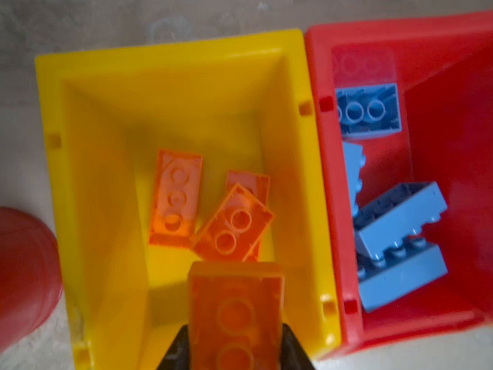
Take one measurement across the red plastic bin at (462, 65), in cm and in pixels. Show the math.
Real size ≈ 17.4 cm
Opposite edges: (424, 18), (451, 330)
Size in pixels = √((451 - 424)² + (330 - 18)²) = 313 px
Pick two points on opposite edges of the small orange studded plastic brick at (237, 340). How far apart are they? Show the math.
Real size ≈ 2.9 cm
Opposite edges: (189, 340), (281, 340)
Size in pixels = 281 - 189 = 92 px
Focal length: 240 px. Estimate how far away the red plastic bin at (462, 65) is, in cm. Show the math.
Distance = focal length × real size / size in pixels = 240 × 17.4 / 313 = 13.3 cm
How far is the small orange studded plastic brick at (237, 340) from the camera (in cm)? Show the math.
Distance = focal length × real size / size in pixels = 240 × 2.9 / 92 = 7.6 cm
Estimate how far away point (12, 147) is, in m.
0.177
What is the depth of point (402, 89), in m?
0.187
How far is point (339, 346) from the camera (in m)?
0.117
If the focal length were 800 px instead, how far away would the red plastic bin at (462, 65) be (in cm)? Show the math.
Distance = focal length × real size / size in pixels = 800 × 17.4 / 313 = 44.5 cm
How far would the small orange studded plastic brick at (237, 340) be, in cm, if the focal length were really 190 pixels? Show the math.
Distance = focal length × real size / size in pixels = 190 × 2.9 / 92 = 6.0 cm
